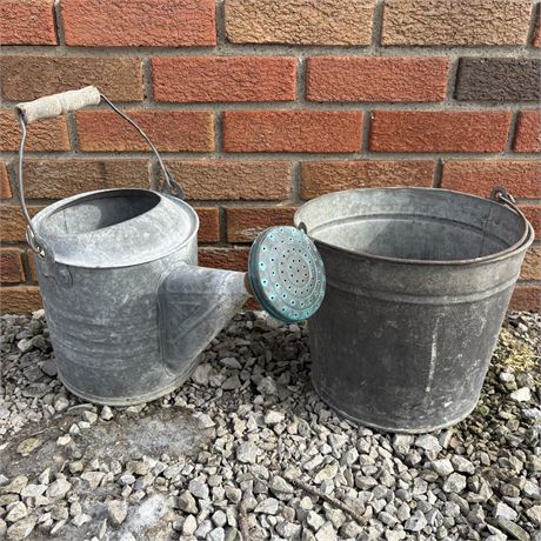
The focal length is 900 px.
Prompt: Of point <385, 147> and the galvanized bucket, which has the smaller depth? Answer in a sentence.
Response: The closer one is the galvanized bucket.

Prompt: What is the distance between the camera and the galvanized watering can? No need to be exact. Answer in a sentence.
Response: It's 1105 mm away.

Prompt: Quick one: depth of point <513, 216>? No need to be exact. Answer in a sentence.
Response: That's 1150 mm.

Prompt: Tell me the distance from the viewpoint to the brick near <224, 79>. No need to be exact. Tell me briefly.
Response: Close to 1237 mm.

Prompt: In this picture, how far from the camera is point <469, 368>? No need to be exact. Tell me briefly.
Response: Approximately 1122 mm.

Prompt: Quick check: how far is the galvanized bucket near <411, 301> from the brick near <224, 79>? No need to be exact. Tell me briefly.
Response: About 419 mm, straight-line.

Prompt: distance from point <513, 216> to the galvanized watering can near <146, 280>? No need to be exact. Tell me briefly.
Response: Straight line: 471 mm.

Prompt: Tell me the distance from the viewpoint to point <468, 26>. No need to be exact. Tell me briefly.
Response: 1217 mm from the camera.

